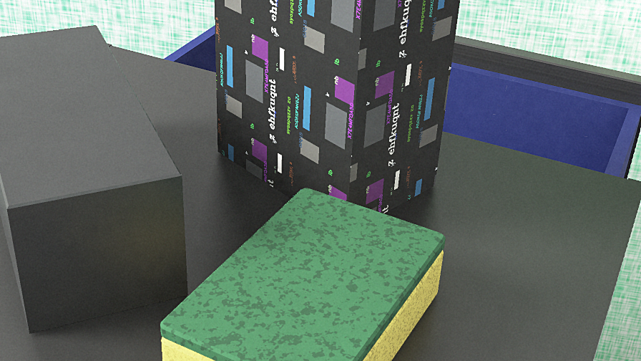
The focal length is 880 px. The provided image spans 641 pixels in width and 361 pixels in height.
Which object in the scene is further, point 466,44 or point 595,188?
point 466,44

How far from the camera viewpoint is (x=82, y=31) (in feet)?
1.41

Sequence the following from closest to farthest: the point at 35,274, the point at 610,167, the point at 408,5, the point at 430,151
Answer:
the point at 35,274 < the point at 408,5 < the point at 430,151 < the point at 610,167

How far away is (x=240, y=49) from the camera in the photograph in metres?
0.41

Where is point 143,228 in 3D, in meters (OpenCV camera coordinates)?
(-0.066, 0.018, 0.331)

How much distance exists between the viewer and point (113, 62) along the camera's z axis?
40.1 centimetres

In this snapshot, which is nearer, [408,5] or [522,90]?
[408,5]

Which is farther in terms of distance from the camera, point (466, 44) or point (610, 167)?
point (466, 44)

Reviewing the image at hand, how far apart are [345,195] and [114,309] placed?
0.11m

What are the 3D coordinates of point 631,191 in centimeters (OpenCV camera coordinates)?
(15.4, 0.6, 43.8)

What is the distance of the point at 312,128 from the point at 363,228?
0.196ft

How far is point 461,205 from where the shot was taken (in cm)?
42.2

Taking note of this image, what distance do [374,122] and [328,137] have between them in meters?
0.02

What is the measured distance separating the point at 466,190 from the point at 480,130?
0.663 feet

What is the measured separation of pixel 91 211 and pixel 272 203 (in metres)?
0.12

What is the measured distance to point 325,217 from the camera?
0.36 meters

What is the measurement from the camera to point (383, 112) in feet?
1.24

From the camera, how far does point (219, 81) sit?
428 millimetres

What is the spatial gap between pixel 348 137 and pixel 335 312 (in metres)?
0.09

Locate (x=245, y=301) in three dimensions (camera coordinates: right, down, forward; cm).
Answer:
(-2.6, 4.3, 31.1)

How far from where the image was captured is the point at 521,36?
930 mm

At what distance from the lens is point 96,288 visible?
0.34 metres

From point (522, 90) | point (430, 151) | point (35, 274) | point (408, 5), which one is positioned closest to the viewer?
point (35, 274)
